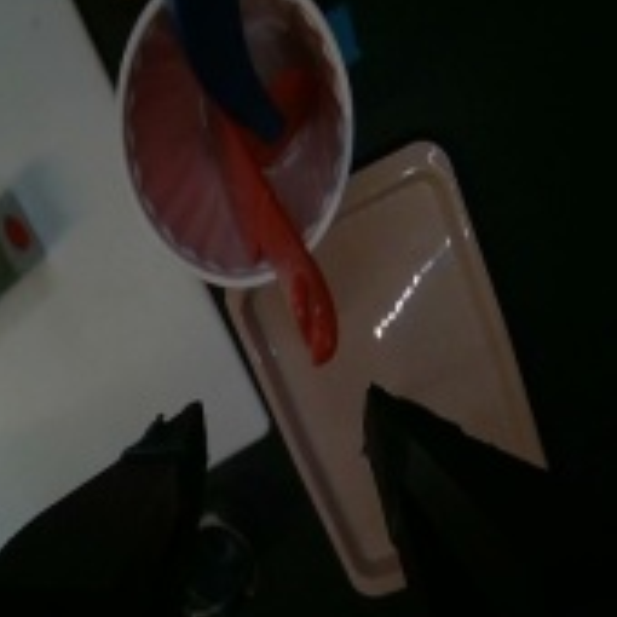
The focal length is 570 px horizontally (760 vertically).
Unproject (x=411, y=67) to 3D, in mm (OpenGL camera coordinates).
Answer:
(55, 98, -320)

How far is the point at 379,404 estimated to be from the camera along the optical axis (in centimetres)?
13.5

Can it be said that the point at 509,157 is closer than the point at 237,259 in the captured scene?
No

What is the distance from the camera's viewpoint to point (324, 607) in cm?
41.6

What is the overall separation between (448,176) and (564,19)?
8.1 centimetres

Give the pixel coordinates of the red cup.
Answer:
[244,121]

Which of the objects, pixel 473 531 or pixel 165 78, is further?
pixel 165 78

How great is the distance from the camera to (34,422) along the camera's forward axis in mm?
396

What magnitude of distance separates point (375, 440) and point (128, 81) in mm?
142

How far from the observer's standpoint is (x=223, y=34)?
202 mm

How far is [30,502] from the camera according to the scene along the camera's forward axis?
415 millimetres

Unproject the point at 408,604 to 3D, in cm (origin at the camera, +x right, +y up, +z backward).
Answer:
(7.2, -16.1, -41.0)

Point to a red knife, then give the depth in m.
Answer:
[281,223], 0.219 m

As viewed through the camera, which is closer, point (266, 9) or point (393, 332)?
point (266, 9)

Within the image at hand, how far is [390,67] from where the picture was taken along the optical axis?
1.052 ft

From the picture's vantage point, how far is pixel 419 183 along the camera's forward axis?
0.33 m

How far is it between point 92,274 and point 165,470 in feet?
0.94

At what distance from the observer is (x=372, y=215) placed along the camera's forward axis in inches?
13.33

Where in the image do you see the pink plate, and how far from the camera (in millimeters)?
(404, 350), 357 millimeters

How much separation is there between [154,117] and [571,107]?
8.85 inches
